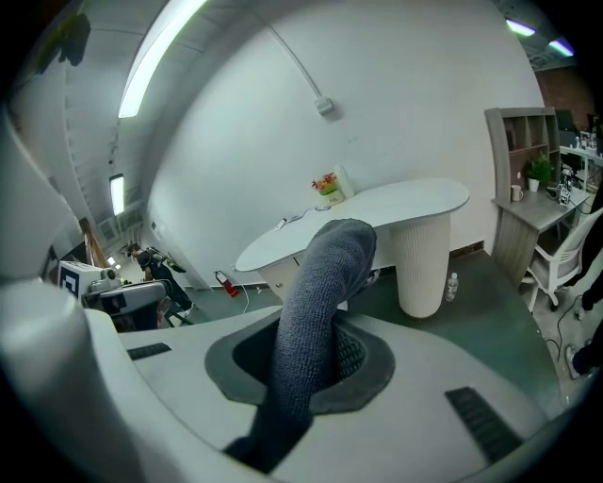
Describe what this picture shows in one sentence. A fisheye view of an indoor workspace shows a grey-blue knitted fabric item held up close to the camera, with a white-topped table against a plain wall, a desk with shelves and a chair to the right, and equipment to the left.
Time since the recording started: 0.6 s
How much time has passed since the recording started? 0.6 seconds
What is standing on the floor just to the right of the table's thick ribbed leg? It is a clear plastic bottle.
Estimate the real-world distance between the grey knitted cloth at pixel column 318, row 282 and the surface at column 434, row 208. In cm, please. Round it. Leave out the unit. 50
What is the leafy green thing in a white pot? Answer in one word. Plant
